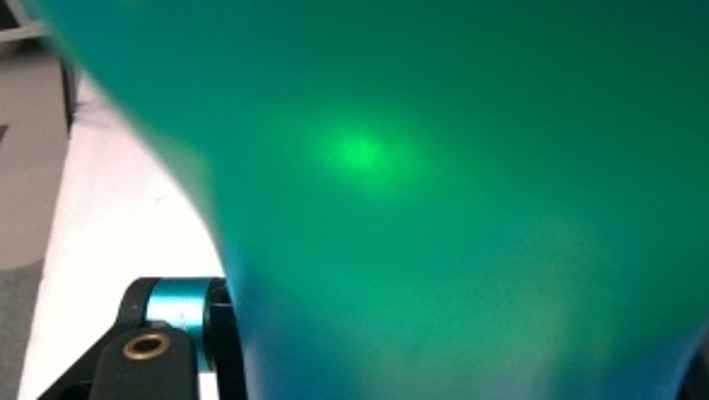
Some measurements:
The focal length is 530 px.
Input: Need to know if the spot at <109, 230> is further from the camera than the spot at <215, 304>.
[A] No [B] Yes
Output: [B] Yes
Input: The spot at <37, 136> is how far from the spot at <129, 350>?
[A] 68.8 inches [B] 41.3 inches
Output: [A] 68.8 inches
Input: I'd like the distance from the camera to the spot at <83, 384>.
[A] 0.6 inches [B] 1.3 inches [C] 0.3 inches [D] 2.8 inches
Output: [D] 2.8 inches
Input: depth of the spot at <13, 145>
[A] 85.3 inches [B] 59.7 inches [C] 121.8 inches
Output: [B] 59.7 inches
